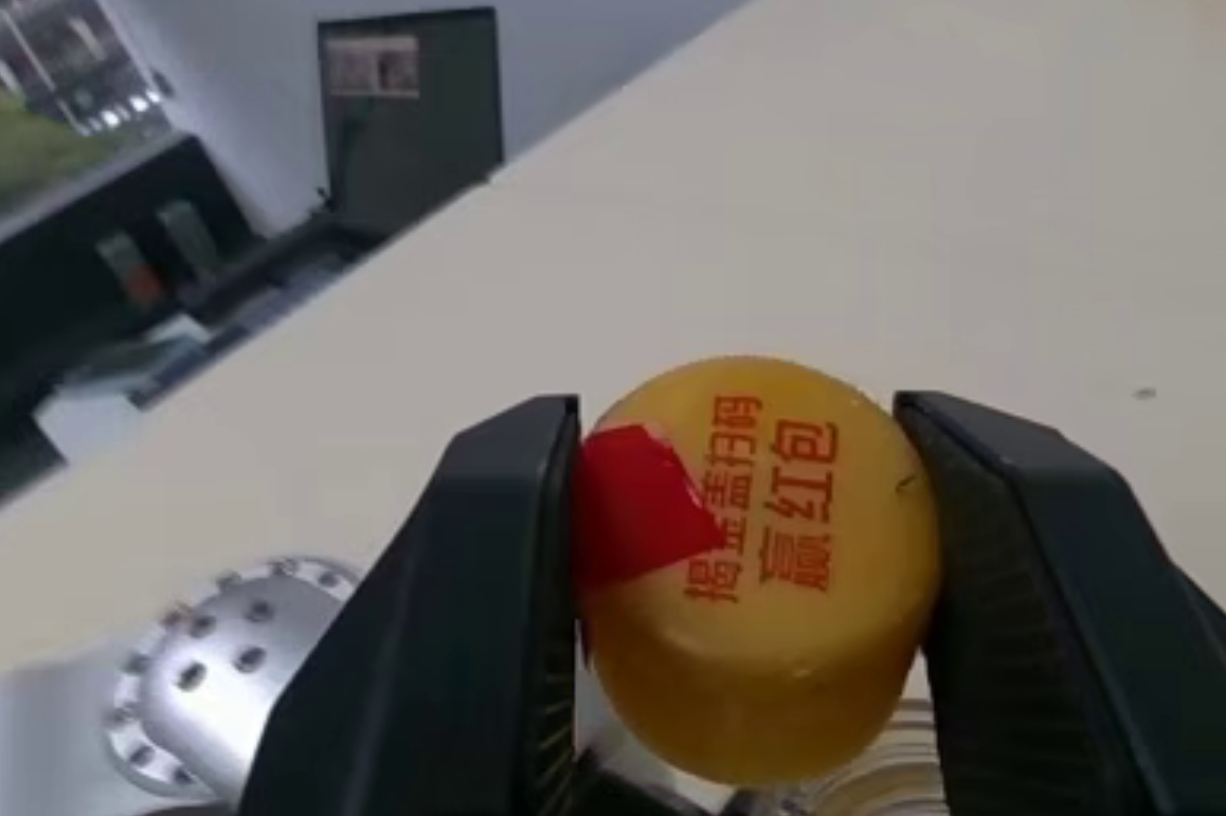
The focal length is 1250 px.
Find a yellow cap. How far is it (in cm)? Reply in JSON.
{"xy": [754, 662], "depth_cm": 8.0}
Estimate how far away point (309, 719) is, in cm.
6.4
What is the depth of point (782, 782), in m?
0.090
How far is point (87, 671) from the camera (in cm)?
23.7
